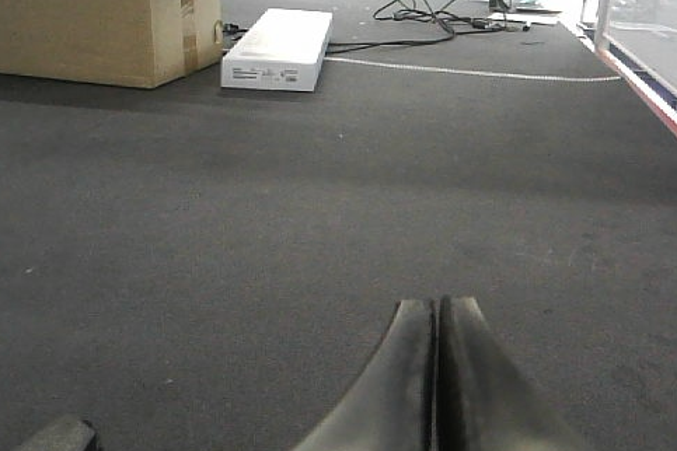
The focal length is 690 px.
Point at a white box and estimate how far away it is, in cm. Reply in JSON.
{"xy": [278, 58], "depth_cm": 108.6}
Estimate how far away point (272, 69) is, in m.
1.068
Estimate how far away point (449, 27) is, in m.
1.851
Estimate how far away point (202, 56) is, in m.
1.166
